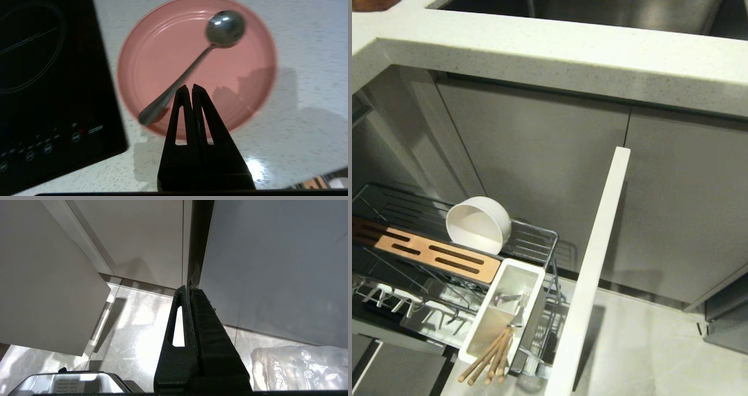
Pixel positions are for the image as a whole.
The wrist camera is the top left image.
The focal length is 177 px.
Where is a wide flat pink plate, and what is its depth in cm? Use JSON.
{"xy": [163, 54], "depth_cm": 25.1}
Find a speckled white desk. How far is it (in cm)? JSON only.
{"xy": [299, 48], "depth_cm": 22.3}
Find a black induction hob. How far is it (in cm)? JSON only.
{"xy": [49, 81], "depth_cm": 27.6}
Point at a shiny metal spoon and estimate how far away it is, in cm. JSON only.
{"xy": [190, 68], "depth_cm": 23.9}
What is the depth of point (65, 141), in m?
0.24
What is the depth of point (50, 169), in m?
0.24
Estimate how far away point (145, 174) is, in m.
0.22
